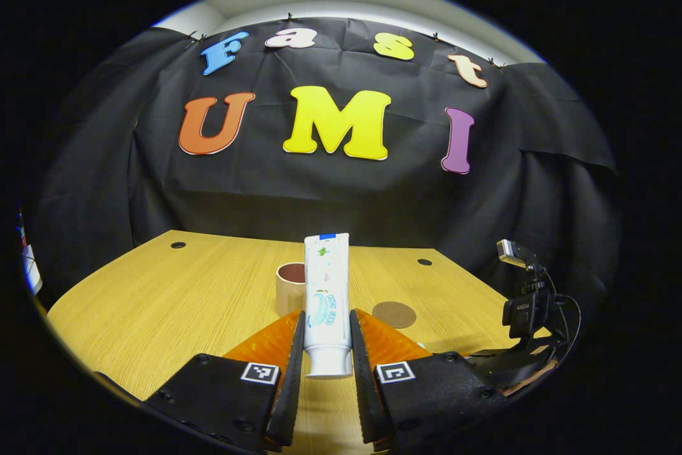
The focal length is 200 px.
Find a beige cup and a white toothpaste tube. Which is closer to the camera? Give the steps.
Beige cup: pixel (291, 288), depth: about 27.7 cm
White toothpaste tube: pixel (326, 295), depth: about 13.8 cm
Depths: 13.8 < 27.7
Answer: white toothpaste tube
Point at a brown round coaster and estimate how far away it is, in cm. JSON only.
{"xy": [394, 314], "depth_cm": 34.6}
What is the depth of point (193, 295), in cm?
31.4
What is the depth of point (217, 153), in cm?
55.5
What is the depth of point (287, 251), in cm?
60.0
